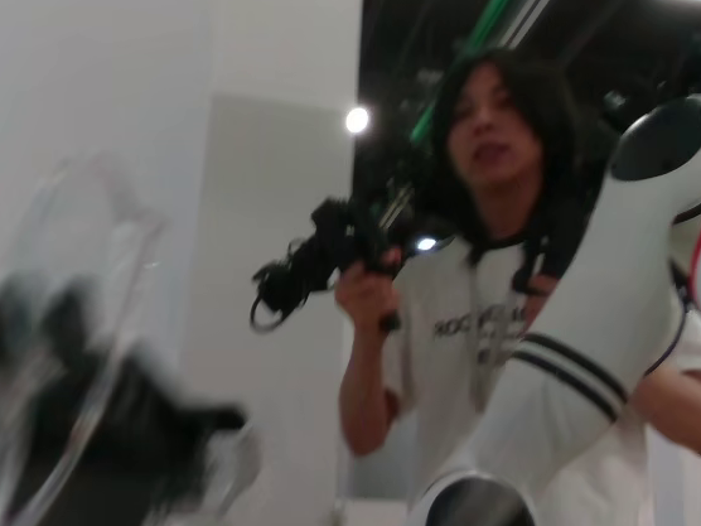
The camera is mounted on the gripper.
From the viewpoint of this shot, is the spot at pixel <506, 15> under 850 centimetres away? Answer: Yep
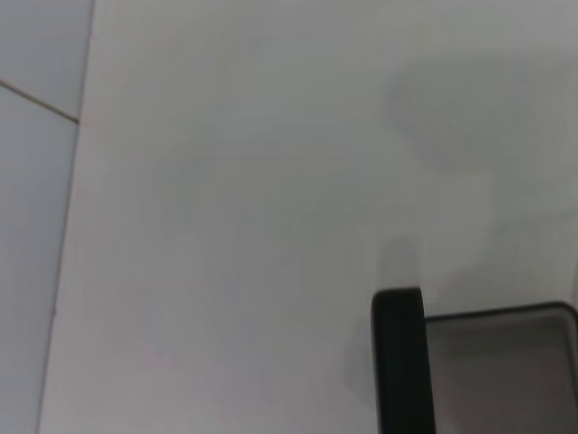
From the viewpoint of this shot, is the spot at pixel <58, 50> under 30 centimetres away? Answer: Nope
